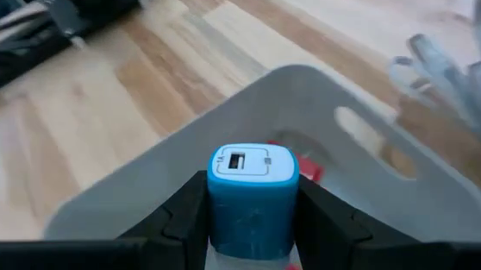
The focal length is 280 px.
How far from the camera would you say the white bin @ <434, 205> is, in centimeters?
15 cm
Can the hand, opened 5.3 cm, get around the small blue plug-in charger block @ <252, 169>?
yep
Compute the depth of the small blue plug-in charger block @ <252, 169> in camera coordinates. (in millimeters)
86 mm
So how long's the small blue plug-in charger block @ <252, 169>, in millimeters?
37 mm
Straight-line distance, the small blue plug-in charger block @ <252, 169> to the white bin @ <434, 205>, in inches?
5 in
